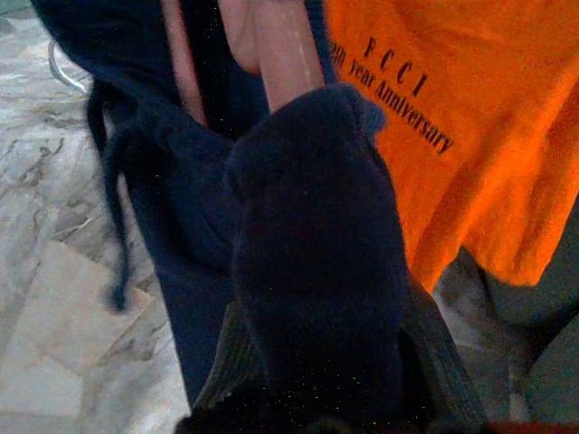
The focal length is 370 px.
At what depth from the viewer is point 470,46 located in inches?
14.28

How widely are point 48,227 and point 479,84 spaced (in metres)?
1.034

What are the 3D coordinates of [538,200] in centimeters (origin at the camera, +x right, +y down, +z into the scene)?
(25.2, -1.2, 36.8)

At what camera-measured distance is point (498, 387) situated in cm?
80.2

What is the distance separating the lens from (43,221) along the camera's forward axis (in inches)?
38.32

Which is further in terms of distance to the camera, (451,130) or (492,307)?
(492,307)

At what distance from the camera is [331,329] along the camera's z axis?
55 millimetres

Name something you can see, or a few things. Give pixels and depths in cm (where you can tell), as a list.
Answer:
- navy cloth (312,227): 5.5 cm
- pink hanger (282,54)

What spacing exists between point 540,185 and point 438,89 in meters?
0.145

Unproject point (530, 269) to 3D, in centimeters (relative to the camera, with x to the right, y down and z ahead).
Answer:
(26.0, 6.2, 39.3)

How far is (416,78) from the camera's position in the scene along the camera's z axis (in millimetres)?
418

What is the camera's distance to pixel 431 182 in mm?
441

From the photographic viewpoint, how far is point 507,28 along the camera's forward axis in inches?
13.08

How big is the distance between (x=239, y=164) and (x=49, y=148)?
1.369 m

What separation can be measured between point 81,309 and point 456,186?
80.8cm

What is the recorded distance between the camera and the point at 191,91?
0.108 m

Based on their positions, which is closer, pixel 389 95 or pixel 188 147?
pixel 188 147

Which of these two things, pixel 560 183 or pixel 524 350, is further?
pixel 524 350
